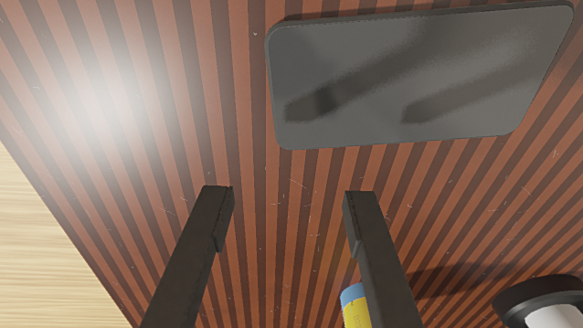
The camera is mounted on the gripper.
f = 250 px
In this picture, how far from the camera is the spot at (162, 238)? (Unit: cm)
It's roughly 21.6 centimeters from the lens.
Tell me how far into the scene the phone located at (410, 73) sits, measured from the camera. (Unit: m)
Around 0.130 meters.
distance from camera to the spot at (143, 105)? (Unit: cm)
14.7 centimeters, roughly.
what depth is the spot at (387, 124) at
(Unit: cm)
The depth is 14.7 centimeters.
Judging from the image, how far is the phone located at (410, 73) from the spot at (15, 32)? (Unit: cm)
roughly 19.8 centimeters
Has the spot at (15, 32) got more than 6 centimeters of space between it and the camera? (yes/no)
yes
